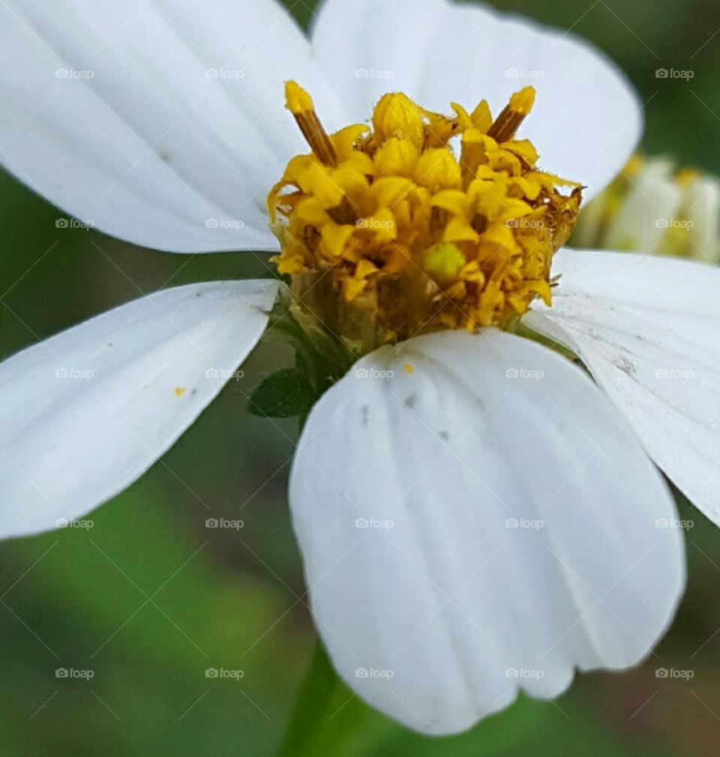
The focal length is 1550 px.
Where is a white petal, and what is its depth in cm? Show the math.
Position in the image: (457, 536)
Edge pixels: (351, 372), (590, 666)
Apparent span = sqrt((590 - 351)^2 + (666 - 372)^2) = 379 px
Real span ≈ 1.0 cm
Depth = focal length * real span / apparent span = 1550 * 1.0 / 379 = 4.1 cm
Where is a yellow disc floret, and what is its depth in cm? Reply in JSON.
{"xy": [418, 220], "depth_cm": 4.7}
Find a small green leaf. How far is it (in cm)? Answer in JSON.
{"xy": [283, 395], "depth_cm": 4.6}
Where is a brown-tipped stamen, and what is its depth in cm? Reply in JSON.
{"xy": [309, 123], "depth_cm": 4.8}
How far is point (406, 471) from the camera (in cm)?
4.3
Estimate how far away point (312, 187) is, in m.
0.047
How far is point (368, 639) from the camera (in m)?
0.040
